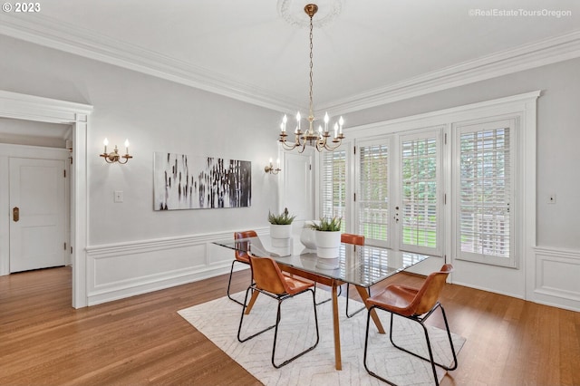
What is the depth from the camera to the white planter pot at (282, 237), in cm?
284.2
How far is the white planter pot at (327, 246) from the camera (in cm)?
237.5
